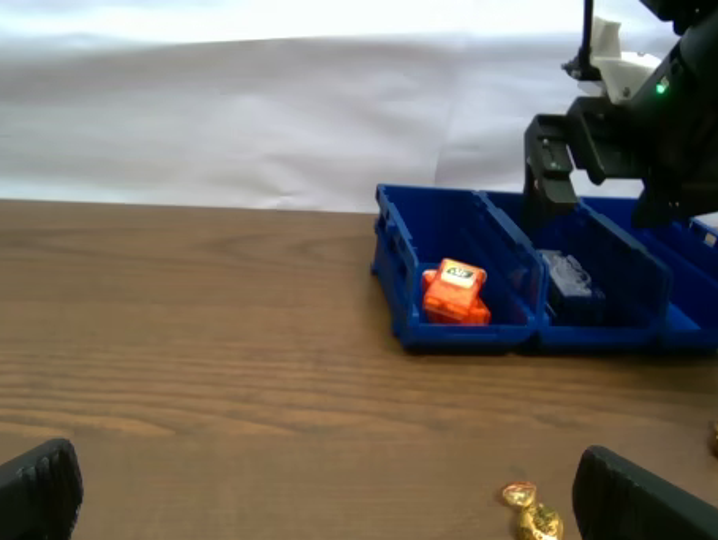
Q: Report the horizontal and vertical correction that brings the gripper in line with the gold candy at x=540, y=521. Tell me briefly.
A: Slide 11.2 cm to the right and 16.0 cm down.
Q: sideways offset the orange pack at x=451, y=284 vs gripper
Tell me briefly.
A: It comes to 8.7 cm to the right.
Q: Approach-axis distance from fingertips to the orange pack at x=451, y=284, please. Tell me briefly.
A: It's 30.0 cm.
Q: How deep is the gold candy at x=540, y=521 relative to the fingertips, in the gripper's pointing direction? Tell me briefly.
A: 12.4 cm ahead.
